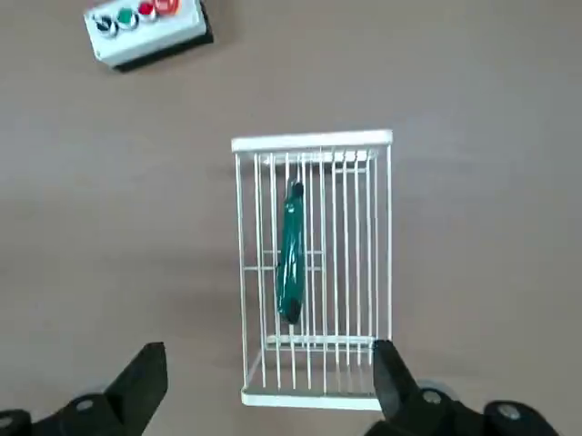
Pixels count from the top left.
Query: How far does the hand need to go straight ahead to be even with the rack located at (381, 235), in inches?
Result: 15.7 inches along the approach axis.
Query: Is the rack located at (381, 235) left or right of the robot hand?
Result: That's right.
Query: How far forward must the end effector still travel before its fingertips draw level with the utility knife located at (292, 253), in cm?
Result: 28.2 centimetres along the approach axis.
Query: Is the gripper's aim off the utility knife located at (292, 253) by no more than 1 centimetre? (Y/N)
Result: N
